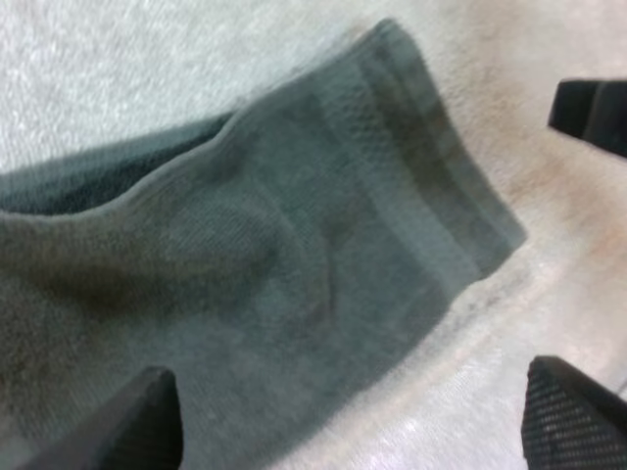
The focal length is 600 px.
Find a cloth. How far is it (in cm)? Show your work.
Position in the image: (272, 261)
Opposite edges: (192, 147), (309, 434)
Size in pixels = sqrt((309 - 192)^2 + (434 - 147)^2) = 310 px
Real size: about 14.2 cm
Distance from the camera = focal length * real size / size in pixels = 600 * 14.2 / 310 = 27.5 cm
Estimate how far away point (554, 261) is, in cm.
40.8
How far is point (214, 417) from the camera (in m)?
0.254
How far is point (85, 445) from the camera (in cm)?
7.4
